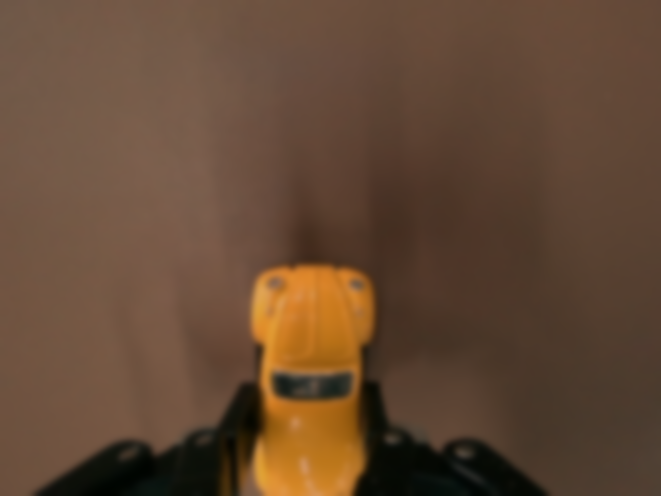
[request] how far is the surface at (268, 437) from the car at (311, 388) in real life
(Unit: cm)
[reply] 2.3
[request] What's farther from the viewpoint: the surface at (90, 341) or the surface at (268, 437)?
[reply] surface at (90, 341)
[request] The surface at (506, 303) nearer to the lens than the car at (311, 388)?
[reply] no
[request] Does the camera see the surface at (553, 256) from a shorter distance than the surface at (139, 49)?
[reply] no
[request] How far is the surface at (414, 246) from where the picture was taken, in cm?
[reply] 16.3
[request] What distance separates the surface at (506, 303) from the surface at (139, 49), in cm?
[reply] 17.4
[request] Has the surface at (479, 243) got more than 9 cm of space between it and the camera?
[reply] yes
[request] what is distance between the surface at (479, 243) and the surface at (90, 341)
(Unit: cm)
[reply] 16.4
